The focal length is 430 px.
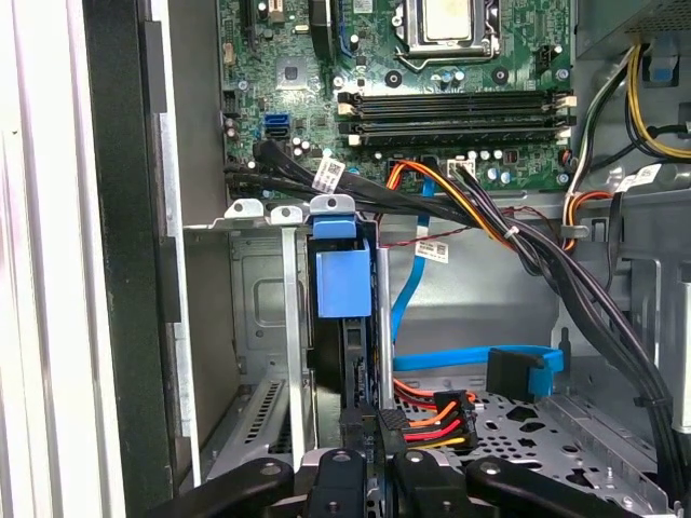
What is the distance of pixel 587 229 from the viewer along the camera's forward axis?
27.3cm

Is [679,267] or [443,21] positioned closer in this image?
[679,267]

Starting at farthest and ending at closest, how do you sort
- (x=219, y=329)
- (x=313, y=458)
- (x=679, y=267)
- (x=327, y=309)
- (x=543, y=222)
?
(x=543, y=222)
(x=219, y=329)
(x=679, y=267)
(x=327, y=309)
(x=313, y=458)

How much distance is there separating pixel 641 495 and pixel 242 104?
31.8 centimetres

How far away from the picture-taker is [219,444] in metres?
0.227

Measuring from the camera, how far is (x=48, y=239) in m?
0.328

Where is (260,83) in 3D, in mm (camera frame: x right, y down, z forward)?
(-58, -127, 298)

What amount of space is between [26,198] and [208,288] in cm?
18.6

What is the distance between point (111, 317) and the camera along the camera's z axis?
0.152 metres

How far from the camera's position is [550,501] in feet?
0.309

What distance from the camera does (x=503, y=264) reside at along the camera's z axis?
0.327m

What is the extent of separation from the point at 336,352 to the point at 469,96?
214 millimetres

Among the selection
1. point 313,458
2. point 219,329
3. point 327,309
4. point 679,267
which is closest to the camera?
point 313,458

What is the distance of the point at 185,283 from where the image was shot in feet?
0.520

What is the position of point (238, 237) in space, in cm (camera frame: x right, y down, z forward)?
(-7.9, -2.0, 31.9)

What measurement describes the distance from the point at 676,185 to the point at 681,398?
11.1 centimetres

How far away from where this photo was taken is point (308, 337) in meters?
0.177

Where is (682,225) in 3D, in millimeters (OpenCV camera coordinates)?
(165, -20, 206)

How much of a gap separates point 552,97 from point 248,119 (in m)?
0.209

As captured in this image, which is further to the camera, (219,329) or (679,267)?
(219,329)

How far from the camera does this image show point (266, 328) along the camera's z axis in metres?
0.323

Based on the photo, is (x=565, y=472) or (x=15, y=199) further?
(x=15, y=199)

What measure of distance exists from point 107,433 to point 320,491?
31.9 cm
